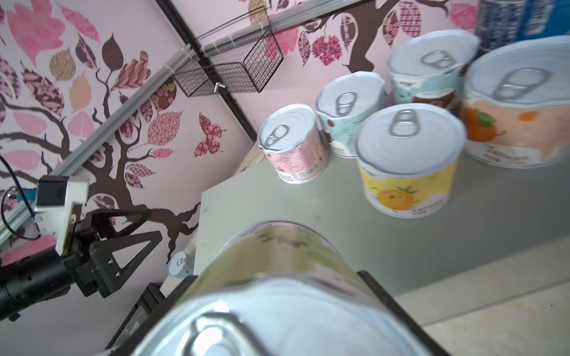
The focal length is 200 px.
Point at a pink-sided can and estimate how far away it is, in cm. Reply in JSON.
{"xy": [289, 138], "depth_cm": 22.4}
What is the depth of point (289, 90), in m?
0.728
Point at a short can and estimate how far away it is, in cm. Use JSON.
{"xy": [497, 115], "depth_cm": 14.7}
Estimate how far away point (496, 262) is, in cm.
14.1
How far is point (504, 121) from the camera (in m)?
0.147
